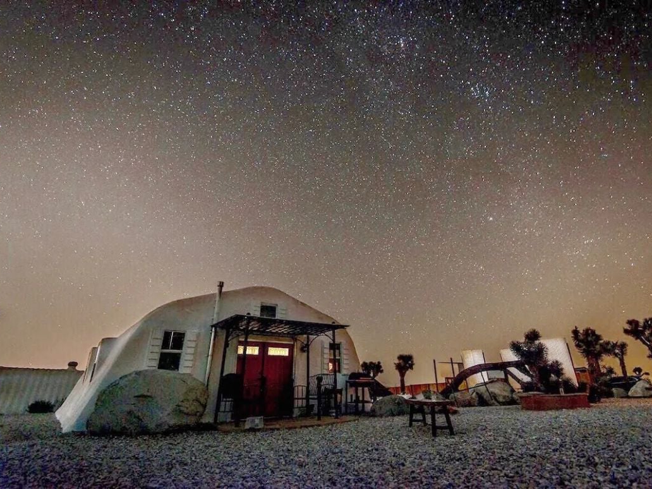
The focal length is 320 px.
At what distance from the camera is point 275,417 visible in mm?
13563

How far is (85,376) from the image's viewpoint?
18022mm

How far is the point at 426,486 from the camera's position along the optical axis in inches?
160

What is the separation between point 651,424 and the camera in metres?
7.16

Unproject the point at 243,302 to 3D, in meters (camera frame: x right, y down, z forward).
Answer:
(-3.82, 2.81, 15.07)

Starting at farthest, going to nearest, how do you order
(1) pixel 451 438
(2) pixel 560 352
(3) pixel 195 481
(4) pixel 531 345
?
1. (2) pixel 560 352
2. (4) pixel 531 345
3. (1) pixel 451 438
4. (3) pixel 195 481

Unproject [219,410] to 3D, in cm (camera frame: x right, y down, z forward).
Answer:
(-405, 643, 1236)

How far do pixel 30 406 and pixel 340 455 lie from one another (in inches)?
880

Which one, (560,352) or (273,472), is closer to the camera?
(273,472)

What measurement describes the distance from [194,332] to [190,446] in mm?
6473

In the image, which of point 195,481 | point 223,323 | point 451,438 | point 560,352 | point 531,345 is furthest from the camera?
point 560,352

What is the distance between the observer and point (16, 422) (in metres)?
13.0

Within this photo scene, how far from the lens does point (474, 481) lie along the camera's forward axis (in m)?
4.14

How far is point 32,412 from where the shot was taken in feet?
62.5

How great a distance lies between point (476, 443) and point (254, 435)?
5.98m

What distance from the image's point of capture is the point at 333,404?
14.4 m

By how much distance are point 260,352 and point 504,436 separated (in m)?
10.3

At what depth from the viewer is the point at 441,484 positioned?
13.4 ft

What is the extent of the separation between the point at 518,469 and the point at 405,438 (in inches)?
132

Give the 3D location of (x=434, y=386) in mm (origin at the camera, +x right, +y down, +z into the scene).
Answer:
(11175, 14887, 32433)

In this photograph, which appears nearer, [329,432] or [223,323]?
[329,432]

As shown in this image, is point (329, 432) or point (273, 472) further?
point (329, 432)

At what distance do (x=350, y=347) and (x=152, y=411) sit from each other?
950 cm
